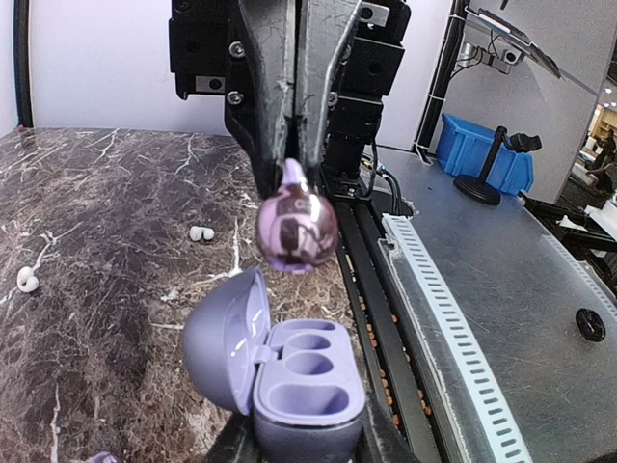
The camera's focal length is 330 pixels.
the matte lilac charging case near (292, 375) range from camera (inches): 3.0
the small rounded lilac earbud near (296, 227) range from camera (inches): 2.6
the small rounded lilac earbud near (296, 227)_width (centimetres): 1.7
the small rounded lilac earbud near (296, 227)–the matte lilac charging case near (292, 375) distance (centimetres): 3.7
